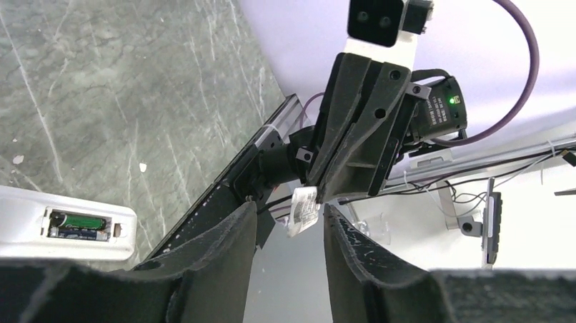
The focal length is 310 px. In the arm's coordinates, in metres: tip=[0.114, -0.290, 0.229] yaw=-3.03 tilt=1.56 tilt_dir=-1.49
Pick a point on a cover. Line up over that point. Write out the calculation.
Cover: pixel (304, 210)
Where the gripper would land: (289, 209)
Offset right in the image ≈ 0.011 m
Offset up in the image ≈ 0.005 m
Image right, in the arm's axes = (cos(yaw), sin(yaw)) = (cos(-3.03), sin(-3.03)) = (-0.994, -0.111)
Image up, in the arm's axes = (-sin(yaw), cos(yaw)) = (0.111, -0.994)
Move = offset right * image right + offset up * image up = 0.011 * (-0.994, -0.111) + 0.005 * (0.111, -0.994) = (-0.010, -0.006) m
Target = tip + move = (0.114, -0.290) + (-0.010, -0.006) = (0.104, -0.296) m
Length of the move = sqrt((-0.010)^2 + (-0.006)^2) = 0.012 m
Lined up to begin with (within 0.02 m)? 0.012 < 0.02, so yes
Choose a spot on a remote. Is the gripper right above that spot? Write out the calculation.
Remote: pixel (43, 235)
Where the gripper would land: (289, 209)
Offset right in the image ≈ -0.025 m
Offset up in the image ≈ 0.019 m (as if seen from straight overhead; perspective puts the point's pixel below the landing spot)
Image right, in the arm's axes = (cos(yaw), sin(yaw)) = (cos(-3.03), sin(-3.03)) = (-0.994, -0.111)
Image up, in the arm's axes = (-sin(yaw), cos(yaw)) = (0.111, -0.994)
Move = offset right * image right + offset up * image up = -0.025 * (-0.994, -0.111) + 0.019 * (0.111, -0.994) = (0.027, -0.016) m
Target = tip + move = (0.114, -0.290) + (0.027, -0.016) = (0.141, -0.306) m
Length of the move = sqrt(0.027^2 + (-0.016)^2) = 0.031 m
Lined up (within 0.02 m)? 0.031 >= 0.02, so no
